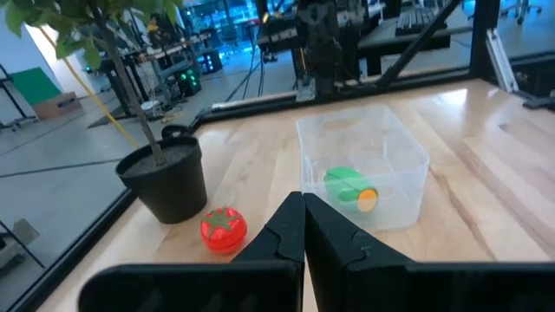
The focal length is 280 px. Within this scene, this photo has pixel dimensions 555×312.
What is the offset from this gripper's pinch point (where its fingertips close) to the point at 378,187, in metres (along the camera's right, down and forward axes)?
(0.091, 0.010, 0.178)

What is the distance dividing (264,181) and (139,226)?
0.206 m

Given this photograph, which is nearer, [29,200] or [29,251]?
[29,251]

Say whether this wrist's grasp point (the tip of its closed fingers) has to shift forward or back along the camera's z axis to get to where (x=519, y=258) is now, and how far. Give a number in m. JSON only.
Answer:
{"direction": "forward", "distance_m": 0.146}

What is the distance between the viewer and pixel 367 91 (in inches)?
27.96

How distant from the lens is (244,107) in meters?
0.811

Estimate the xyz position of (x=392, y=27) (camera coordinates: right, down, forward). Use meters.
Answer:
(0.477, -0.558, 1.180)

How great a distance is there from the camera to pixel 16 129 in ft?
17.443

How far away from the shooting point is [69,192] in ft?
8.441

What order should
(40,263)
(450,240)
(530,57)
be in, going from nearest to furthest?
(450,240), (530,57), (40,263)

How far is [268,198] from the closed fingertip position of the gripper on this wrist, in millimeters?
317

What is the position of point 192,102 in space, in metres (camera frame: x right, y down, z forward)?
(-1.330, -0.852, 4.248)

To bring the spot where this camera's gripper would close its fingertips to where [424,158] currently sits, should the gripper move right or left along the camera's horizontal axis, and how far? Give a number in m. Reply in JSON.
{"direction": "right", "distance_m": 0.138}

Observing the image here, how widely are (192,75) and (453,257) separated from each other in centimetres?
488.3

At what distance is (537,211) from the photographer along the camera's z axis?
0.296 metres

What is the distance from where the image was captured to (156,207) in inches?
15.45

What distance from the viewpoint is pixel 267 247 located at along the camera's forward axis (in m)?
0.065

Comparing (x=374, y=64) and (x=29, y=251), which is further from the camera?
(x=29, y=251)

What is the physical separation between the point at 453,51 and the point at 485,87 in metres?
0.362

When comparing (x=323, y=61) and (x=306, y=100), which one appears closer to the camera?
(x=323, y=61)

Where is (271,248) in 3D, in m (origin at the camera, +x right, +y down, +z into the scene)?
(-0.002, 0.021, 0.065)

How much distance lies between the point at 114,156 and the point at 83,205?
3.300 ft

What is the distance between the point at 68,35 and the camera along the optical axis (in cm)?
34.2

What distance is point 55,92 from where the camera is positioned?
521.8 centimetres

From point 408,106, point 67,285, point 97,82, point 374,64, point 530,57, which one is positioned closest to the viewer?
point 67,285

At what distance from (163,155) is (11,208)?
3.162m

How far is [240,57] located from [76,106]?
3.455 metres
